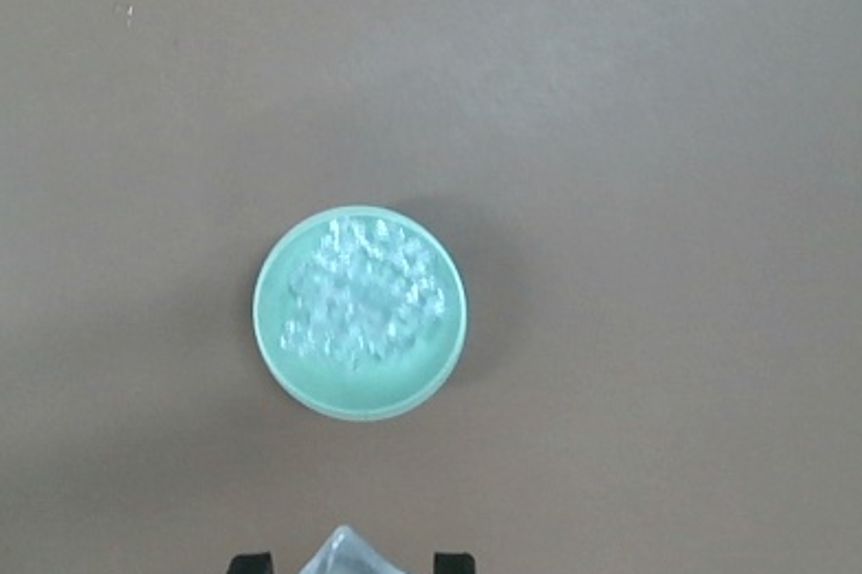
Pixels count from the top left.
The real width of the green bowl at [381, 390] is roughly 13.5 centimeters.
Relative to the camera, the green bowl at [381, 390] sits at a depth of 56.5 centimeters.
